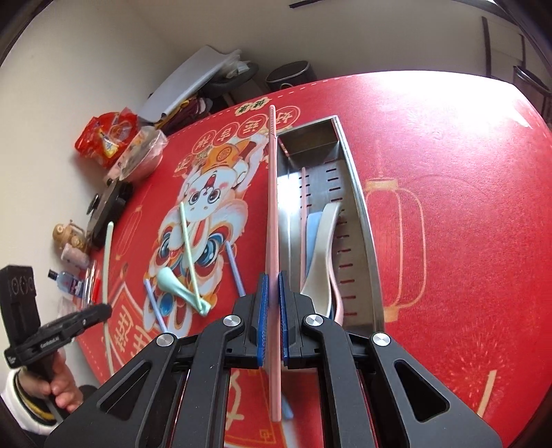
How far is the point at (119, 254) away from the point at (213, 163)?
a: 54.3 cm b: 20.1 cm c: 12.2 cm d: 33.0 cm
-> d
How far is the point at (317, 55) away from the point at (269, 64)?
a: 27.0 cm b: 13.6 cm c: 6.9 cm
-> a
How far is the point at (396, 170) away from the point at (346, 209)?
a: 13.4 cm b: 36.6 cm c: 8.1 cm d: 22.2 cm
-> c
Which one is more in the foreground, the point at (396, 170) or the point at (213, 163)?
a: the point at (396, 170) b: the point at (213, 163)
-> a
